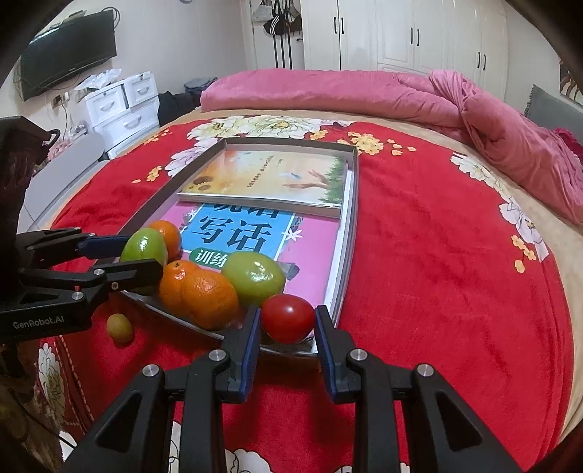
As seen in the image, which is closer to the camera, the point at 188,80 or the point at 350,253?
the point at 350,253

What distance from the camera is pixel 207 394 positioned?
5.5 cm

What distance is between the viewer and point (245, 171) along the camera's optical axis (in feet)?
0.948

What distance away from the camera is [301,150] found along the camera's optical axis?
0.323m

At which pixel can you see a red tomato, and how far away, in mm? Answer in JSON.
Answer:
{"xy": [288, 318], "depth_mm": 105}

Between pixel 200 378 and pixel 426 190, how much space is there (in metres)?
0.308

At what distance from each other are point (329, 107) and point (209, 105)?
444mm

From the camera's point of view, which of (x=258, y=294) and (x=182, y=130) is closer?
(x=258, y=294)

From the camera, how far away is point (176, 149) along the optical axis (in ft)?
1.256

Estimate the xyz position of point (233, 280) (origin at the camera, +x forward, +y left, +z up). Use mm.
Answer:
(144, 37, -17)

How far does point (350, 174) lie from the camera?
0.273 meters

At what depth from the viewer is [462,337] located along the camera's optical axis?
12.9 cm

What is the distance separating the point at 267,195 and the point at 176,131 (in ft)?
1.459

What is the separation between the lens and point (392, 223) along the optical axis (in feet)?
0.707

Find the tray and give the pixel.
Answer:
[345,254]

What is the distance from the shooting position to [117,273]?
4.18 inches

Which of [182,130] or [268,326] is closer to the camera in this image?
[268,326]

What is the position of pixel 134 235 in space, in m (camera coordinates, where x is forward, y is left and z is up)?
(0.150, 0.125, 0.015)

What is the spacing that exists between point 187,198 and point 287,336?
22.7 cm
